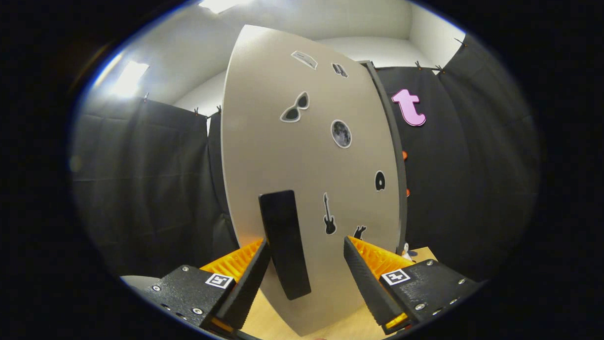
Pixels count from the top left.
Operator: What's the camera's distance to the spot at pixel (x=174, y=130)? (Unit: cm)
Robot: Somewhere near 82.6 cm.
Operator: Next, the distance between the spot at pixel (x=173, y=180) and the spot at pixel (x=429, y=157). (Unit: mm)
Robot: Somewhere around 1503 mm.
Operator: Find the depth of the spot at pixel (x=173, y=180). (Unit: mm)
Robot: 780 mm or so.
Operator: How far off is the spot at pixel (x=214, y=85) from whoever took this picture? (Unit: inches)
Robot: Close to 51.2 in.
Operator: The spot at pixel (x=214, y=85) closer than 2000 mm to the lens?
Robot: Yes
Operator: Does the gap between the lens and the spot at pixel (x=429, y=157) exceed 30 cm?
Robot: Yes
